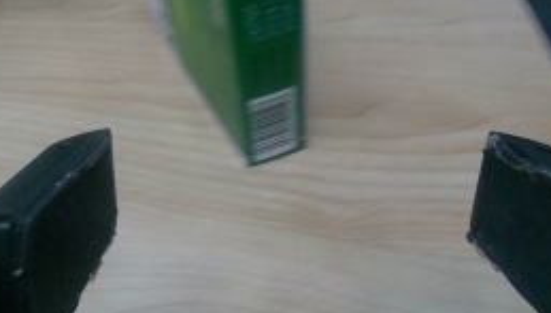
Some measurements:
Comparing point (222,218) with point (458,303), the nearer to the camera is point (458,303).
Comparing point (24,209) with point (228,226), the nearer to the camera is point (24,209).
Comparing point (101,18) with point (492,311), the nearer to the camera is point (492,311).
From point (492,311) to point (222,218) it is 93mm.
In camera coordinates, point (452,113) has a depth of 219mm.
